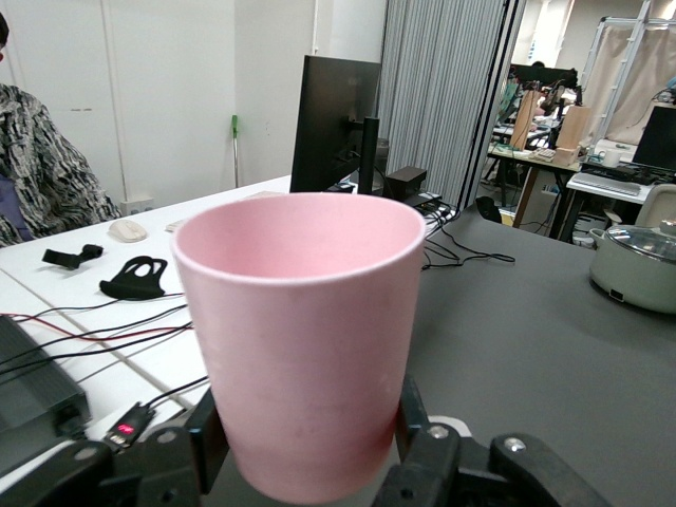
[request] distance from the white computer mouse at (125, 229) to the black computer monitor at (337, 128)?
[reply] 593 mm
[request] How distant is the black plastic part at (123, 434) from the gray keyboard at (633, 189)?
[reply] 2463 mm
